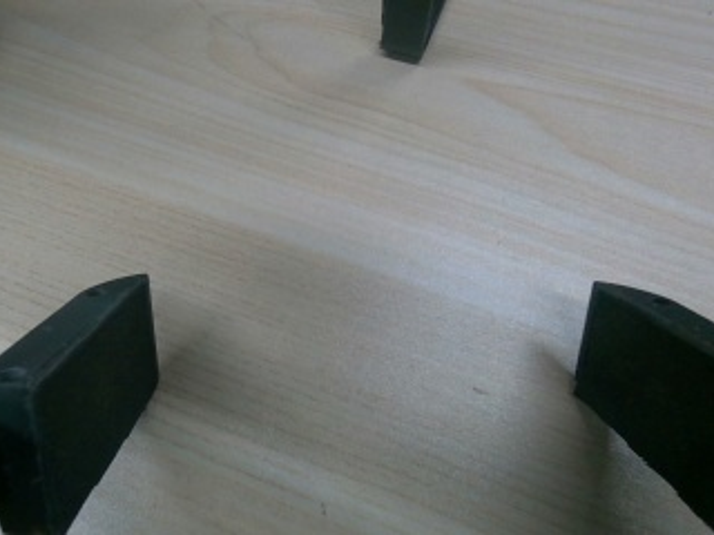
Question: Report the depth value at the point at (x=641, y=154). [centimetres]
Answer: 17.1cm

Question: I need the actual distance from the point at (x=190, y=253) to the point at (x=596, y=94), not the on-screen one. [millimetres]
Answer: 155mm

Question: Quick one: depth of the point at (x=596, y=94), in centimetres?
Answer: 18.4cm

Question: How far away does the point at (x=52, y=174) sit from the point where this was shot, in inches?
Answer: 6.0in

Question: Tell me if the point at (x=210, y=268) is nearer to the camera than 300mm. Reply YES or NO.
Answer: YES

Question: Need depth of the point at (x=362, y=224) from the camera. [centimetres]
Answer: 15.2cm

